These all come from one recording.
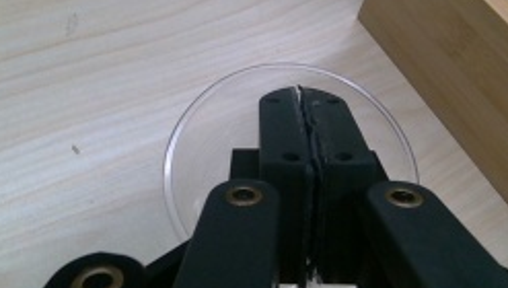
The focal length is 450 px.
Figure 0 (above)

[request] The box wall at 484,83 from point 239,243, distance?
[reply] About 7.4in
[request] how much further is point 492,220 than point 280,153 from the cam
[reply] About 5.3in
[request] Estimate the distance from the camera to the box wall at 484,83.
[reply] About 8.2in
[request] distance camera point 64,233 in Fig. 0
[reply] About 8.0in
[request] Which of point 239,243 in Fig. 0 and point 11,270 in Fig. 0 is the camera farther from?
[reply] Point 11,270 in Fig. 0
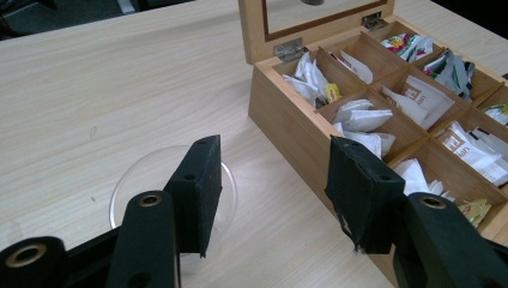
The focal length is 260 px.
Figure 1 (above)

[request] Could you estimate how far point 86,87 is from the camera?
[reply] About 12.6in
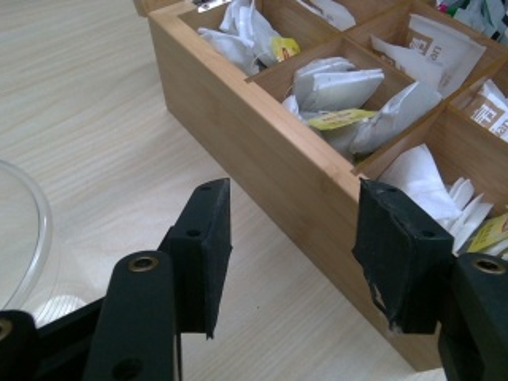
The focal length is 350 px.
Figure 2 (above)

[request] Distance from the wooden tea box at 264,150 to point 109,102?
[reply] About 6.0in
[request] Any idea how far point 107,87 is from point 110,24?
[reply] About 3.4in
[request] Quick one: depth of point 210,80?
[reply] About 7.1in
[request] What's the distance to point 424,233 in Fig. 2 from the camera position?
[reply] About 2.9in
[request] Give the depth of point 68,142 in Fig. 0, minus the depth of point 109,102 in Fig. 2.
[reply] -1.6in
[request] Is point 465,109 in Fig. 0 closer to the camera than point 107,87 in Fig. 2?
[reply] Yes
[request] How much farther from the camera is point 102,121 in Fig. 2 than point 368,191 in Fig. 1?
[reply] 7.0in
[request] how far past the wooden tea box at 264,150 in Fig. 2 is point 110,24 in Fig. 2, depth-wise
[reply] About 5.7in
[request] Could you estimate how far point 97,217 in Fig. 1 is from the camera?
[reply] About 9.0in
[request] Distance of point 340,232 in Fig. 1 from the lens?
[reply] About 9.5in
